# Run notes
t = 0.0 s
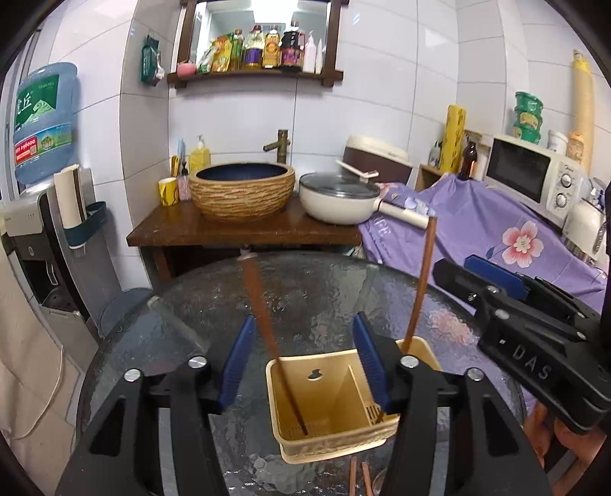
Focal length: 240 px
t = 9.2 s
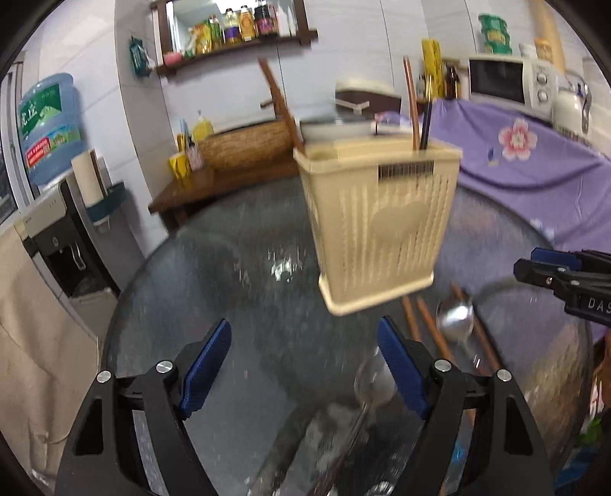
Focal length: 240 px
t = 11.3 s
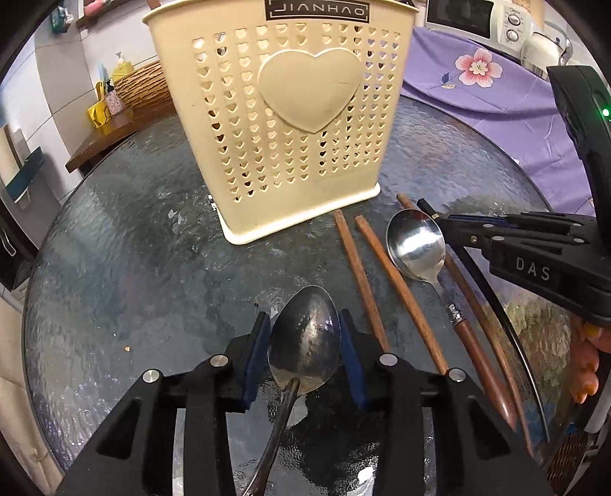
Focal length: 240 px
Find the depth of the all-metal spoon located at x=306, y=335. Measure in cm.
10.9 cm
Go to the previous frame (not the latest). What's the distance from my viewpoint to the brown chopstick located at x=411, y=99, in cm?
19.3 cm
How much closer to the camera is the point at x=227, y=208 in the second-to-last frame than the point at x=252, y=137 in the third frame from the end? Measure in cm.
43.2 cm
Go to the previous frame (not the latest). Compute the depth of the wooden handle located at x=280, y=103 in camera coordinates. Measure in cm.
15.8 cm
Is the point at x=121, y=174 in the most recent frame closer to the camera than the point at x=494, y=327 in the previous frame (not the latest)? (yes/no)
No
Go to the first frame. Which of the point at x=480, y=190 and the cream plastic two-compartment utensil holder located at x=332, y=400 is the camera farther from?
The point at x=480, y=190
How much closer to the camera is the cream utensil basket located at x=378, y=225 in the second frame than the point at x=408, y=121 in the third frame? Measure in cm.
11.7 cm
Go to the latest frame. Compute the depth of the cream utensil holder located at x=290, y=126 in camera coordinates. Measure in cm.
11.0 cm
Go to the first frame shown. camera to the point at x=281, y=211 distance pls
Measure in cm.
84.2 cm
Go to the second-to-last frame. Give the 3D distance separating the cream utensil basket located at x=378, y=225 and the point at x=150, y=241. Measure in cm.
97.2 cm
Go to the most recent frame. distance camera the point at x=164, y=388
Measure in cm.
6.1 cm
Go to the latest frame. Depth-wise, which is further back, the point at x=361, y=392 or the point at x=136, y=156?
The point at x=136, y=156
